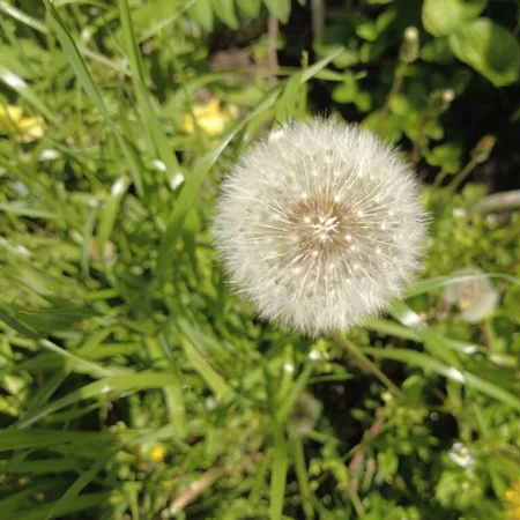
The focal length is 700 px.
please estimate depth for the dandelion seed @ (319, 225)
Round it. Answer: 0.16 m
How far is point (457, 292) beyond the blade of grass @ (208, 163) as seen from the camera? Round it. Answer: 0.07 m
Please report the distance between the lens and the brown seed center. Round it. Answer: 0.16 m
